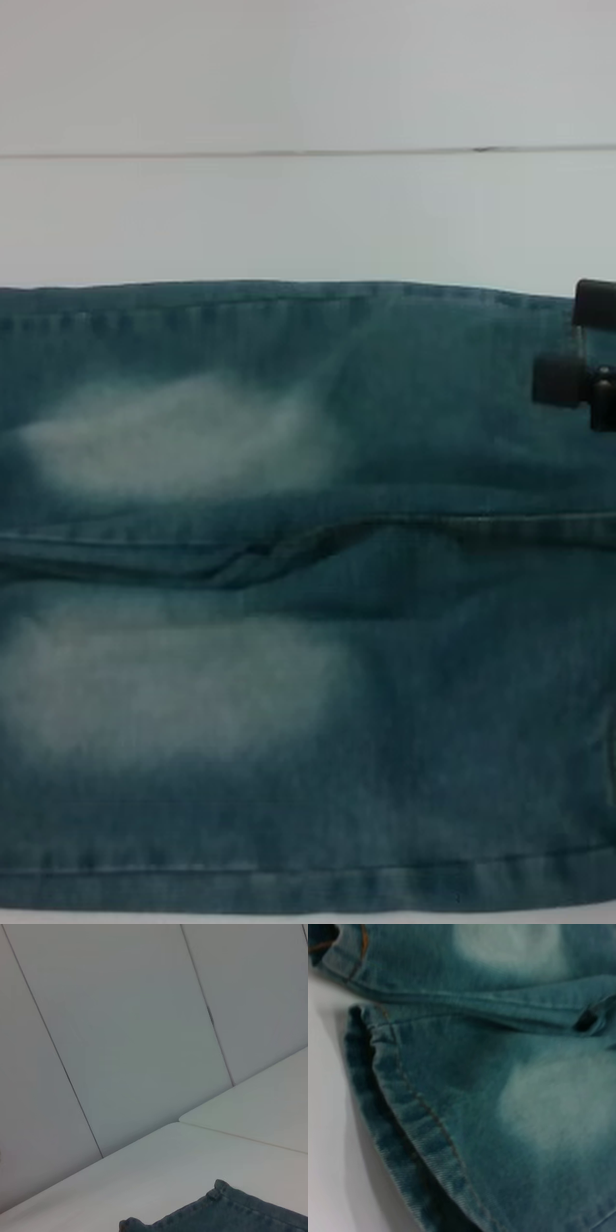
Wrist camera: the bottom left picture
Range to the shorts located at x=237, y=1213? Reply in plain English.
From the lens, the shorts located at x=237, y=1213 is about 49.0cm away.
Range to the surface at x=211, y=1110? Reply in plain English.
From the lens, the surface at x=211, y=1110 is about 89.9cm away.
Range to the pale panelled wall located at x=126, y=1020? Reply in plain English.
From the lens, the pale panelled wall located at x=126, y=1020 is about 87.4cm away.
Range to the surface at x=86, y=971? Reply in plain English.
From the lens, the surface at x=86, y=971 is about 82.5cm away.
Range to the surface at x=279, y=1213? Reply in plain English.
From the lens, the surface at x=279, y=1213 is about 45.6cm away.
